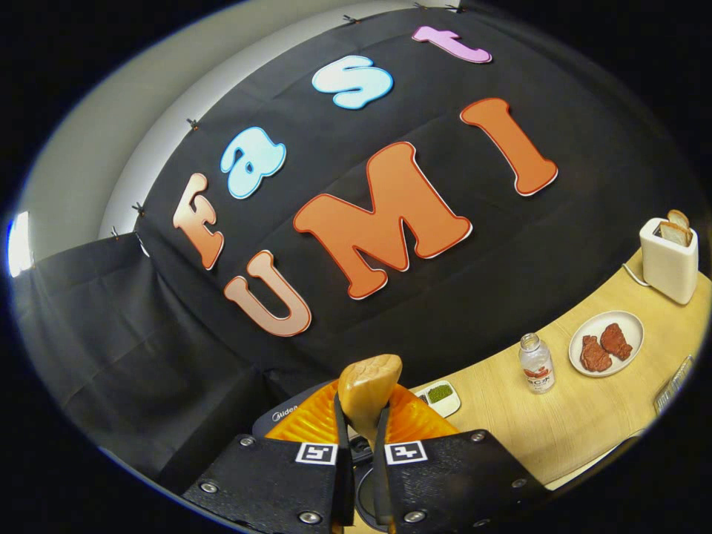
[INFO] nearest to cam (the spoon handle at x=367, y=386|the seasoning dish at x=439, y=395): spoon handle
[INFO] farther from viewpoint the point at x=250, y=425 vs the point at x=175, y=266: point at x=175, y=266
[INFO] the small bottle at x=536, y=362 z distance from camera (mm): 305
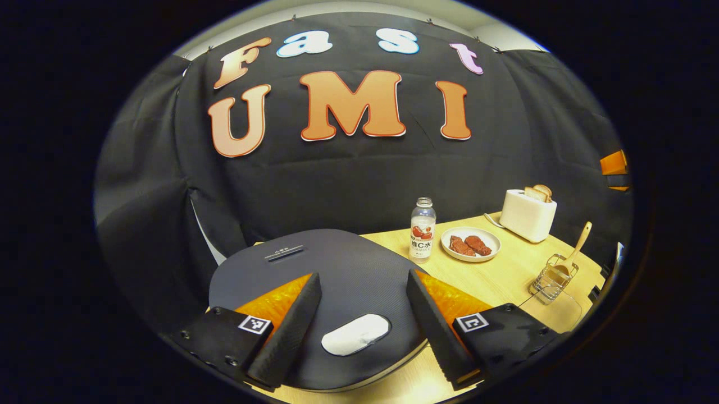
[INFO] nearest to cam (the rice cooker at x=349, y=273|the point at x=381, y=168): rice cooker at x=349, y=273
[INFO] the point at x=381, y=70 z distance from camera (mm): 465
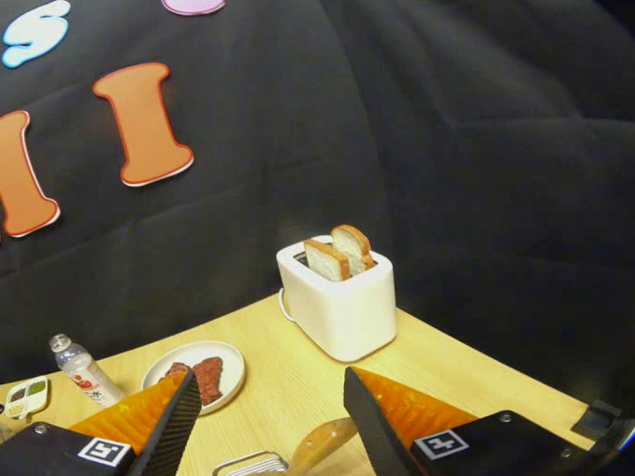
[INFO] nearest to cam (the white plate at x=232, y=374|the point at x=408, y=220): white plate at x=232, y=374
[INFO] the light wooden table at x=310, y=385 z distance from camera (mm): 398
